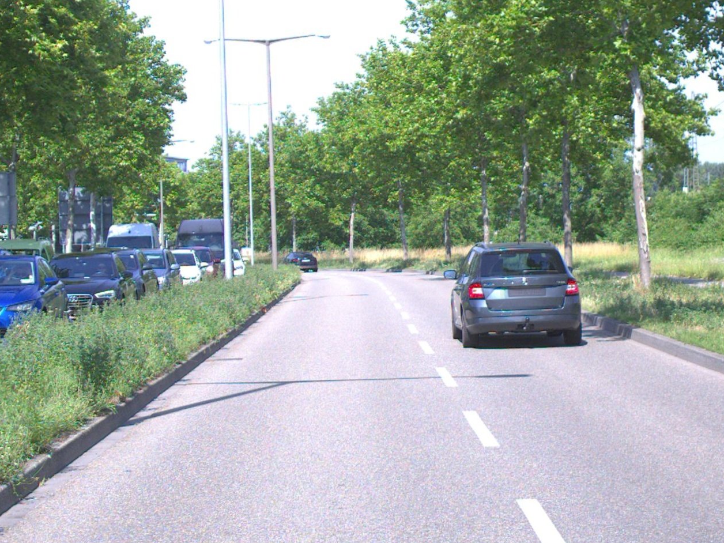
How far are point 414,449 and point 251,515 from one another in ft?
10.8

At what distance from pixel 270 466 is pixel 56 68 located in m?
40.6

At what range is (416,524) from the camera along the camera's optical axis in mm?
10287

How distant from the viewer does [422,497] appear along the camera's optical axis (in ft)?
37.3

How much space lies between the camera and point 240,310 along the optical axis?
104ft

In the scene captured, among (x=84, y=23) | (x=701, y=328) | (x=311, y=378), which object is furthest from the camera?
(x=84, y=23)

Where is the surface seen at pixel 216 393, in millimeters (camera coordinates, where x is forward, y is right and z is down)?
(19419, -1431, 1189)

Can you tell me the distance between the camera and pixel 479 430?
15251 mm

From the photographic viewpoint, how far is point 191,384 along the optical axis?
20484 millimetres

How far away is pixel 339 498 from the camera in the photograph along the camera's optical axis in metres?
11.4

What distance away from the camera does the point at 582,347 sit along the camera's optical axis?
2573cm

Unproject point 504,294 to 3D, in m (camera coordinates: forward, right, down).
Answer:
(26.17, 1.89, 0.30)

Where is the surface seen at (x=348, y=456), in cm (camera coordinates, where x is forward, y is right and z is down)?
(1357, -9, 126)

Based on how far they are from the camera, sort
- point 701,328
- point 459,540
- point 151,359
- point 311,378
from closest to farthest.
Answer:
point 459,540
point 151,359
point 311,378
point 701,328

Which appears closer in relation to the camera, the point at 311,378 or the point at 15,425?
the point at 15,425

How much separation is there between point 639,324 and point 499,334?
372 centimetres

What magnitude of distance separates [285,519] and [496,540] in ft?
4.42

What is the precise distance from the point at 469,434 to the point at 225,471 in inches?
106

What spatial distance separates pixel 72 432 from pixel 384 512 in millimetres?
3572

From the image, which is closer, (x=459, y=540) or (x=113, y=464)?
(x=459, y=540)

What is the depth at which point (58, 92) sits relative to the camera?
54.1 metres

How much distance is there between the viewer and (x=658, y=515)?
419 inches

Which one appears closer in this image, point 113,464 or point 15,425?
point 15,425
